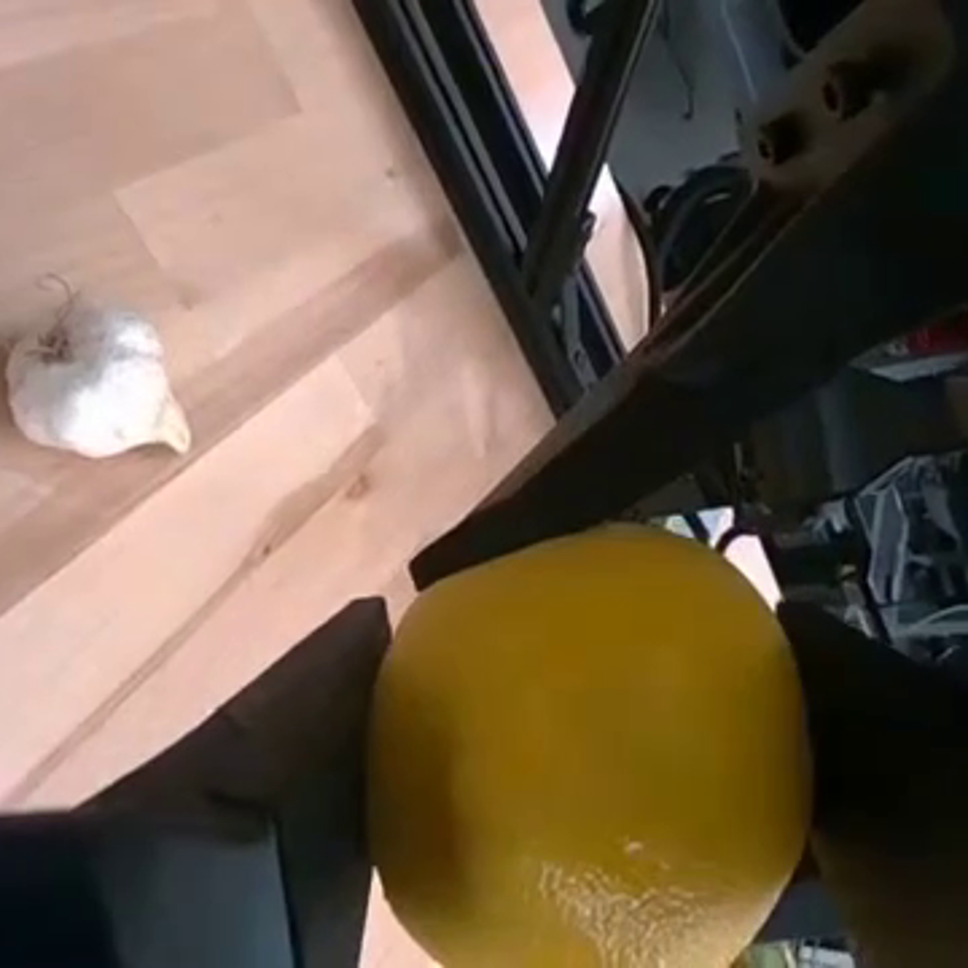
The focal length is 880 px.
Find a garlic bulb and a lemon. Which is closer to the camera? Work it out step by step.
Garlic bulb: pixel (98, 407), depth ≈ 25.0 cm
Lemon: pixel (592, 754), depth ≈ 8.1 cm
Comparison: 8.1 < 25.0
Closer to the camera: lemon
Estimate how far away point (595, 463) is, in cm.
9.8
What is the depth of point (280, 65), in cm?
37.1
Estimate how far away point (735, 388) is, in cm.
9.3
